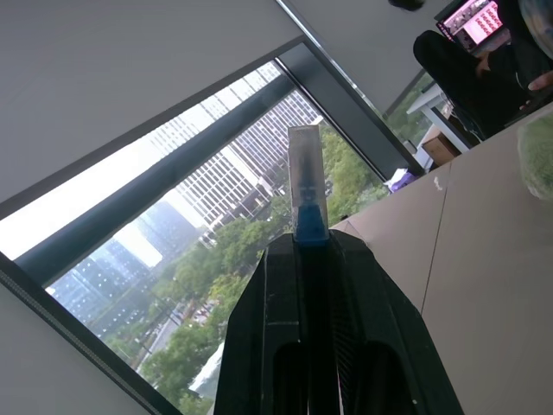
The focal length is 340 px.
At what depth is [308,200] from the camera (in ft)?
0.303

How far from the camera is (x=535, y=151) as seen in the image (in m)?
0.320

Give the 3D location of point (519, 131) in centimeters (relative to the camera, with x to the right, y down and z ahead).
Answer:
(25.7, -8.2, 35.6)

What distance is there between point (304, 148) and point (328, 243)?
1.13 inches

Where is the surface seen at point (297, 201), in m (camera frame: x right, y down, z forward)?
(0.006, -0.002, 0.094)

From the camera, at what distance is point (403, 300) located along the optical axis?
0.067m

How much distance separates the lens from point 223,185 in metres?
1.580

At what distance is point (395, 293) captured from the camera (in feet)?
0.224

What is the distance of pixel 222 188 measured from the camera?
1576 millimetres

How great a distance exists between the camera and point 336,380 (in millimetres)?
74

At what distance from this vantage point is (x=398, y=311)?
6.5 cm

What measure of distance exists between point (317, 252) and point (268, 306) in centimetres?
2.5

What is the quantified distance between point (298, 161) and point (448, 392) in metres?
0.064

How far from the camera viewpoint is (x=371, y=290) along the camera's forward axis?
2.66 inches

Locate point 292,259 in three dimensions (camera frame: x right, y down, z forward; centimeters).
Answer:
(0.4, 1.1, 7.5)
